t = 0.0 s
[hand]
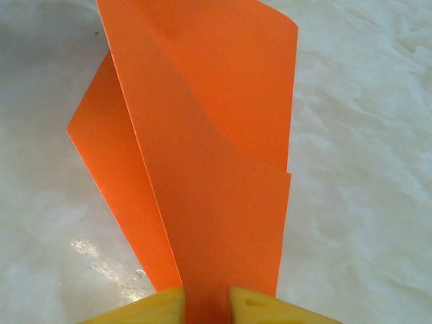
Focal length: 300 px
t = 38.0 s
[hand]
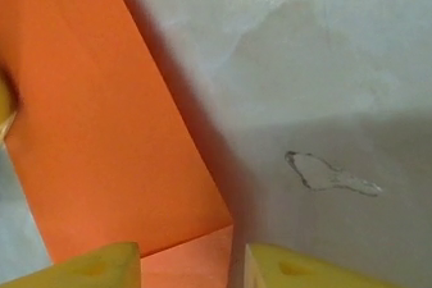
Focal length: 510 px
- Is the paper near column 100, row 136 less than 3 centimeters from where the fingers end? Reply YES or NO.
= NO
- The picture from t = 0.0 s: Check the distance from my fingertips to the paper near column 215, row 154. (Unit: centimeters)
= 5.4
